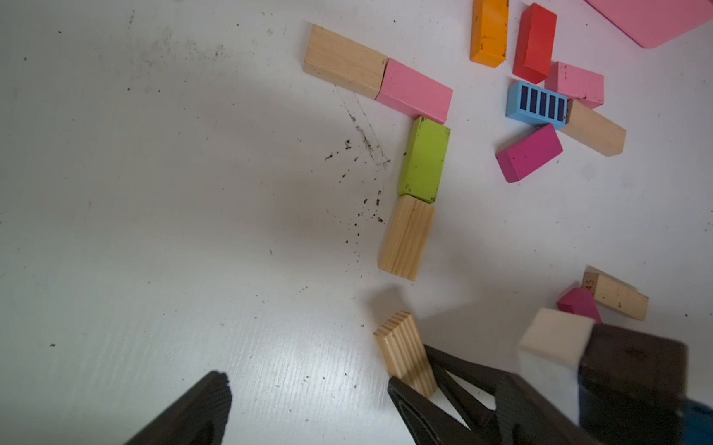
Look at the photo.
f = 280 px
For the lime green block at <424, 158> and the point at <578, 104>, which is farther from the camera?

Of the lime green block at <424, 158> and the point at <578, 104>, the one sitting further away is the point at <578, 104>.

Which of the wood block at <407, 238> and the point at <639, 37> is the camera farther from?

Seen from the camera, of the wood block at <407, 238> and the point at <639, 37> the further one is the point at <639, 37>.

If you measured from the camera, would the point at <57, 8> or the point at <594, 232> be closer?

The point at <57, 8> and the point at <594, 232> differ in depth, and the closer of them is the point at <57, 8>.

What's the 3D distance the point at <288, 272> to the pink block at <414, 89>? In centimetres, please.

The vector from the point at <288, 272> to the pink block at <414, 89> has a length of 16.6 cm.

Can you see whether the pink block at <414, 89> or the point at <613, 305> is farther from the camera?

Measured from the camera, the farther of the pink block at <414, 89> and the point at <613, 305> is the point at <613, 305>.

